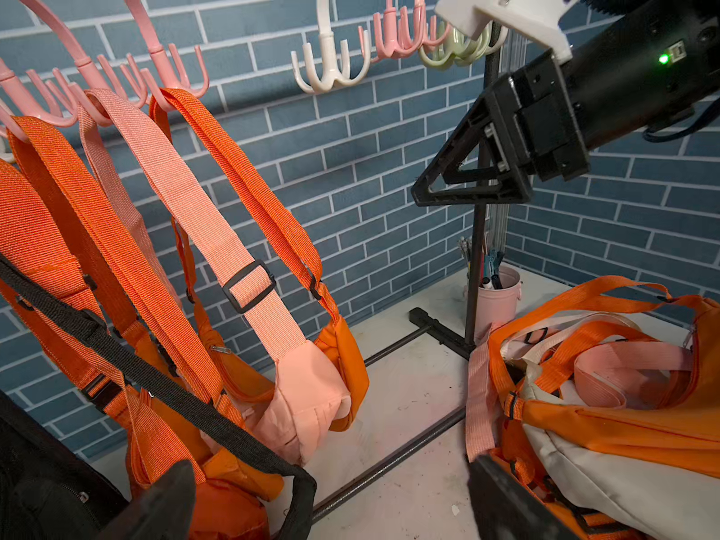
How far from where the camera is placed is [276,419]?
0.837 feet

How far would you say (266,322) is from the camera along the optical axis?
0.260 meters

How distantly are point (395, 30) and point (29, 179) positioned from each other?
347 millimetres

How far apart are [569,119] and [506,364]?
0.446 metres

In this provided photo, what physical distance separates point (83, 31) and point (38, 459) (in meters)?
0.463

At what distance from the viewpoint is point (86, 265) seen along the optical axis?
0.838 feet

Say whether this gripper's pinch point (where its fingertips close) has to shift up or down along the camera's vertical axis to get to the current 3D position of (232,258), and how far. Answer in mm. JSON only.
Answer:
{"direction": "up", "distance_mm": 64}

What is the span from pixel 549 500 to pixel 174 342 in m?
0.418

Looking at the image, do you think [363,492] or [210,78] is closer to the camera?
[363,492]

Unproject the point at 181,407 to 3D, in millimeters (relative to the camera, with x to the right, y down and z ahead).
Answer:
(-143, 103, 224)

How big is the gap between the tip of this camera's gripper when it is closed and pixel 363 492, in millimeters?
391

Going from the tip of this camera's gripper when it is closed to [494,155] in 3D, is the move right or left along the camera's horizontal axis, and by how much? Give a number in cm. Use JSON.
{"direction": "right", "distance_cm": 9.2}

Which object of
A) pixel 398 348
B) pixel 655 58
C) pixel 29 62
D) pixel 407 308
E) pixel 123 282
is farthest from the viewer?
pixel 407 308

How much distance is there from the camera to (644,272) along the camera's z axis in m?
0.669

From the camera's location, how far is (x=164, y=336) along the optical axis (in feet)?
0.774

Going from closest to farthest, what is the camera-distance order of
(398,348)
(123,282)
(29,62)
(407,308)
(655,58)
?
(655,58)
(123,282)
(29,62)
(398,348)
(407,308)

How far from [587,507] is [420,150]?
61.9cm

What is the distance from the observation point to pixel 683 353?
431 millimetres

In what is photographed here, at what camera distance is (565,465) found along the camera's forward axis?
31.0 cm

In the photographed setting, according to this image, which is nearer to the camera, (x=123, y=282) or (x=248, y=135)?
(x=123, y=282)

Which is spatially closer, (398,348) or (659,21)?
(659,21)

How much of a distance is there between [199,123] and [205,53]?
0.954 ft

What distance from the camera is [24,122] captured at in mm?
198

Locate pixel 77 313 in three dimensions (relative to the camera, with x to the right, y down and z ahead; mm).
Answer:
(-208, 30, 202)

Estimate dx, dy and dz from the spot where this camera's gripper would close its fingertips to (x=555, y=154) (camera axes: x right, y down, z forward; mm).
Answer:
(117, -116, 92)

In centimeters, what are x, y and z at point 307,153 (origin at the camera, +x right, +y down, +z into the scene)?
(-10.1, -20.2, 57.1)

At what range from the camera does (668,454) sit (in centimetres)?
28.9
